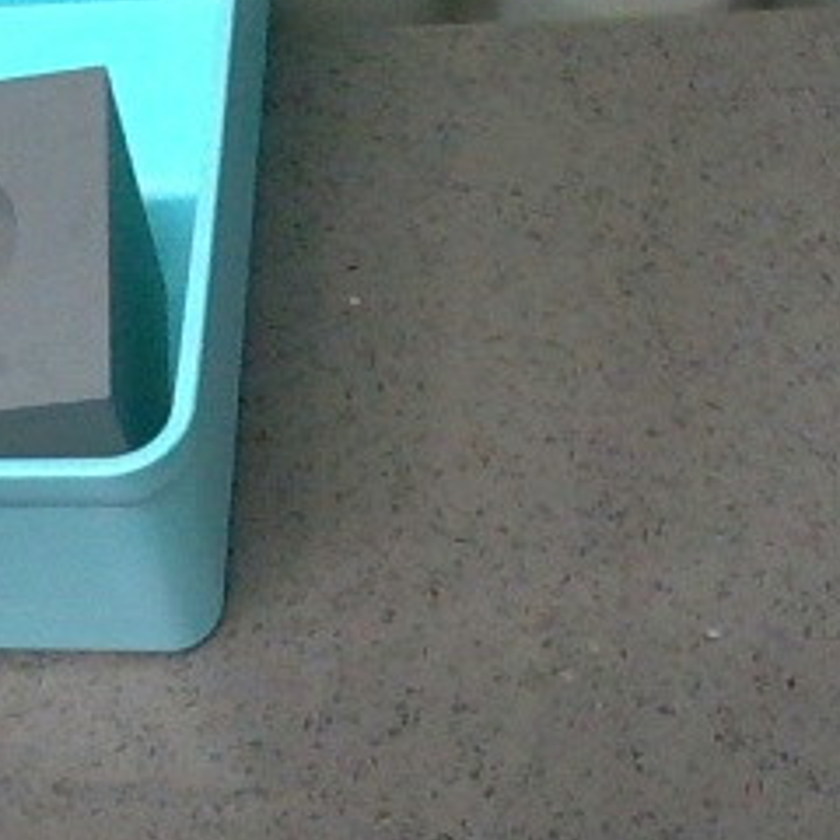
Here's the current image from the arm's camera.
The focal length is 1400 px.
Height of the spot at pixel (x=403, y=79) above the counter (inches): 0
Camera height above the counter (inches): 12
